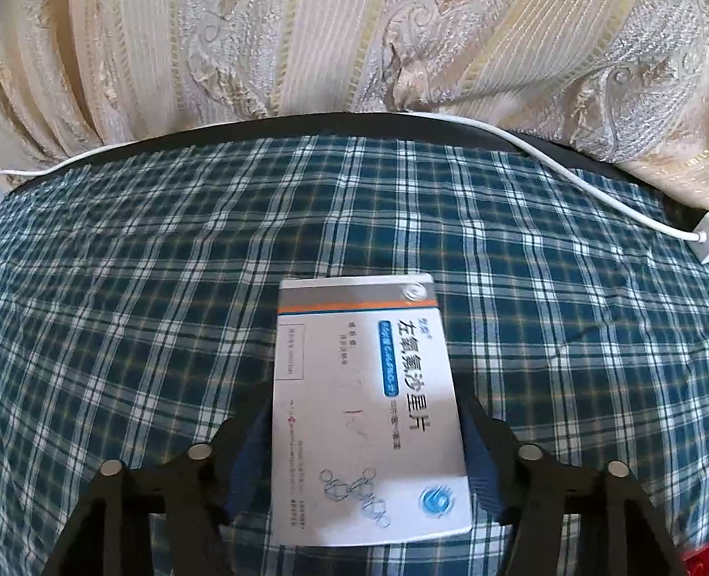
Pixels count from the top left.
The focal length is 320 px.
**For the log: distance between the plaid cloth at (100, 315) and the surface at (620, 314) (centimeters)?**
The distance is about 30.4cm.

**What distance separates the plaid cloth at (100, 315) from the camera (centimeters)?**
It's 14.7cm away.

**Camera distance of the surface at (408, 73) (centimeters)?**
The surface at (408, 73) sits about 21.8cm away.

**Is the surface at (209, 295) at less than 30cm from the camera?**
yes

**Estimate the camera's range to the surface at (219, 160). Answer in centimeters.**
I'd estimate 23.0cm.

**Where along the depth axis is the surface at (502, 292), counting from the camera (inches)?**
Somewhere near 5.9in.

